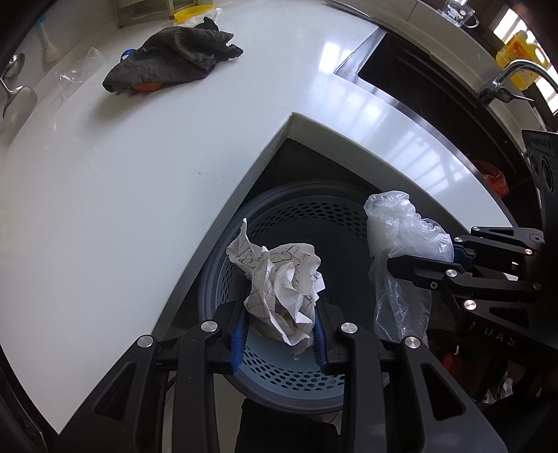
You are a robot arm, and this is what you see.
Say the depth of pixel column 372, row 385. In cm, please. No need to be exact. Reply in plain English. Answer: Pixel column 372, row 385 lies at roughly 5 centimeters from the camera.
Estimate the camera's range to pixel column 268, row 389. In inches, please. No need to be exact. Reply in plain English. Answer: In this image, the depth of pixel column 268, row 389 is roughly 7 inches.
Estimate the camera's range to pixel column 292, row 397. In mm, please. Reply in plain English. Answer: Relative to the camera, pixel column 292, row 397 sits at a depth of 185 millimeters.
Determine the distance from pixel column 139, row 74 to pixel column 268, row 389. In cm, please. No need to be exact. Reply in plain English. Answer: Pixel column 139, row 74 and pixel column 268, row 389 are 34 centimeters apart.
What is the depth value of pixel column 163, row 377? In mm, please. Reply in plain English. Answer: From where the picture was taken, pixel column 163, row 377 is about 58 millimeters away.
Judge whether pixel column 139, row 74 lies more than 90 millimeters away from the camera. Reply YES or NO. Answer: YES
